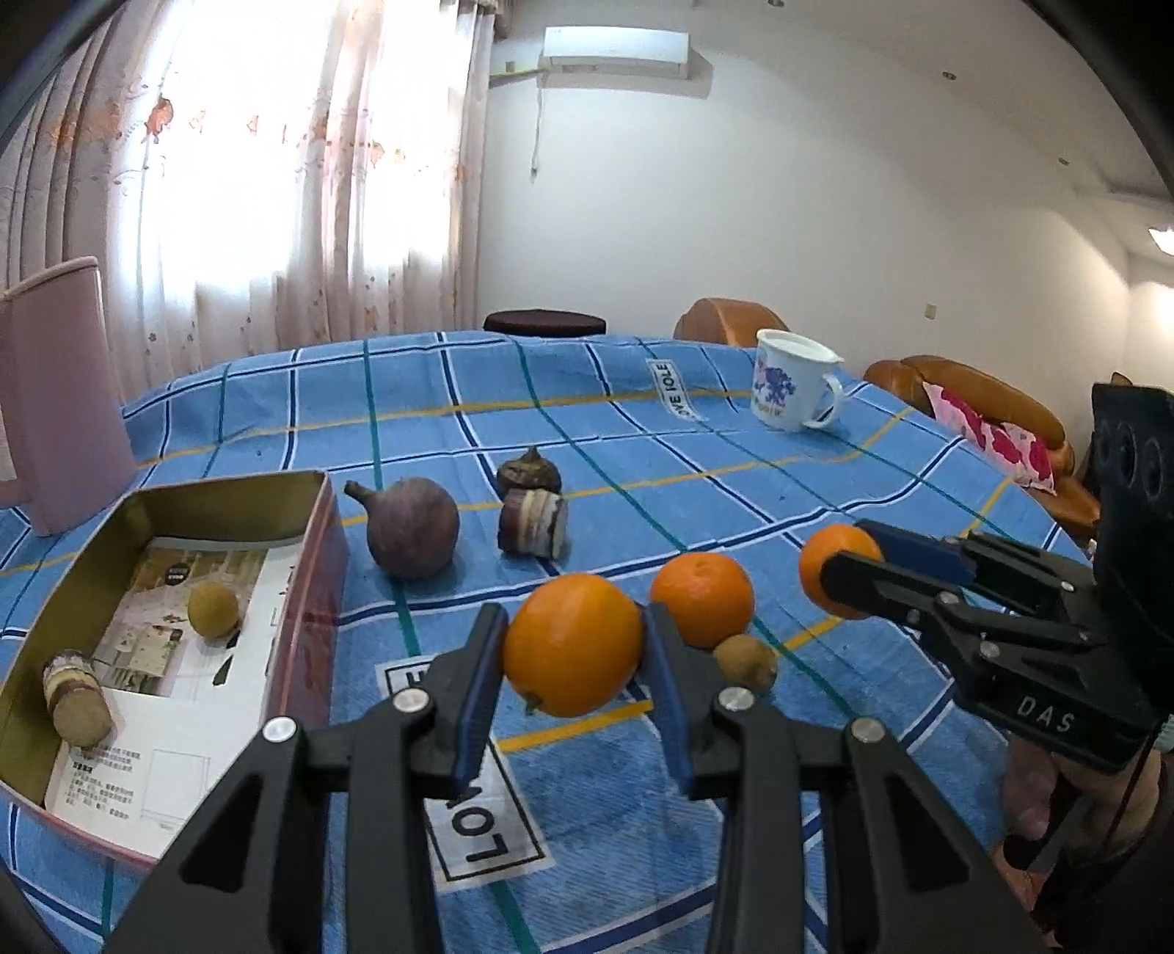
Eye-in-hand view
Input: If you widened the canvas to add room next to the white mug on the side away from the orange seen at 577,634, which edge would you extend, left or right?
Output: Right
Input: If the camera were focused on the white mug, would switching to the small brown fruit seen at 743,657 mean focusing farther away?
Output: No
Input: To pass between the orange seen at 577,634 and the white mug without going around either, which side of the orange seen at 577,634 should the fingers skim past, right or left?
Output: Right
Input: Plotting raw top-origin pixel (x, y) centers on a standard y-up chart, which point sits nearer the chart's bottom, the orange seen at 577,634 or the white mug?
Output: The white mug
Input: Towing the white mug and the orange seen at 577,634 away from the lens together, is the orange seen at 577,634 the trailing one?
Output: Yes
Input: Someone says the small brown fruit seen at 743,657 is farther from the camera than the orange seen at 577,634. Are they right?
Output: Yes
